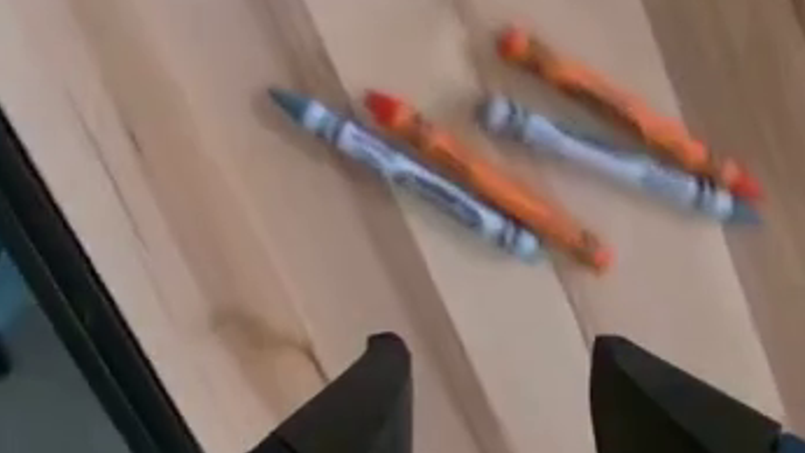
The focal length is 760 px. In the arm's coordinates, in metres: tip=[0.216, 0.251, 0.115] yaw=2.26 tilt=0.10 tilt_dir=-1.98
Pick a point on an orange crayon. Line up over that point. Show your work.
Orange crayon: pixel (507, 194)
Where the gripper would land: (497, 196)
Error right in the image ≈ 0.003 m
Error up in the image ≈ 0.000 m
Image right, in the arm's axes = (cos(yaw), sin(yaw)) = (cos(2.26), sin(2.26)) = (-0.636, 0.772)
Image up, in the arm's axes = (-sin(yaw), cos(yaw)) = (-0.772, -0.636)
Move = error right × image right + error up × image up = 0.003 × (-0.636, 0.772) + 0.000 × (-0.772, -0.636) = (-0.002, 0.002) m
New position = tip + move = (0.216, 0.251) + (-0.002, 0.002) = (0.214, 0.253) m
Distance to move = √((-0.002)² + 0.002²) = 0.003 m
Lined up to begin with (within 0.02 m)? 0.003 < 0.02, so yes
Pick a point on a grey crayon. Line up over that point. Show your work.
Grey crayon: pixel (358, 143)
Where the gripper would land: (497, 196)
Error right in the image ≈ -0.041 m
Error up in the image ≈ 0.015 m
Image right, in the arm's axes = (cos(yaw), sin(yaw)) = (cos(2.26), sin(2.26)) = (-0.636, 0.772)
Image up, in the arm's axes = (-sin(yaw), cos(yaw)) = (-0.772, -0.636)
Move = error right × image right + error up × image up = -0.041 × (-0.636, 0.772) + 0.015 × (-0.772, -0.636) = (0.014, -0.041) m
New position = tip + move = (0.216, 0.251) + (0.014, -0.041) = (0.230, 0.210) m
Distance to move = √(0.014² + (-0.041)²) = 0.043 m
Lined up to begin with (within 0.02 m)? 0.043 ≥ 0.02, so no
